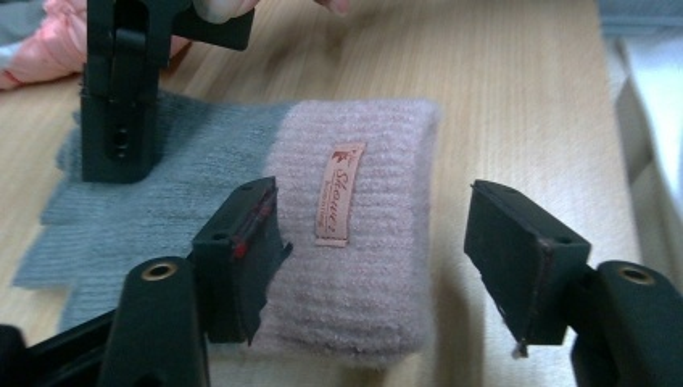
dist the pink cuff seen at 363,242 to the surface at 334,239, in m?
0.009 m

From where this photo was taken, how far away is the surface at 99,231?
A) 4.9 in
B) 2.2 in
A

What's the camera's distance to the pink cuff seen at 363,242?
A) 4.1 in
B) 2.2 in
A

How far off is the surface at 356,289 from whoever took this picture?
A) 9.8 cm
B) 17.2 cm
A

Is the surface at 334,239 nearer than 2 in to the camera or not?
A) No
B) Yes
A

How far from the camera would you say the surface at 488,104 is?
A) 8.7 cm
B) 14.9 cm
B

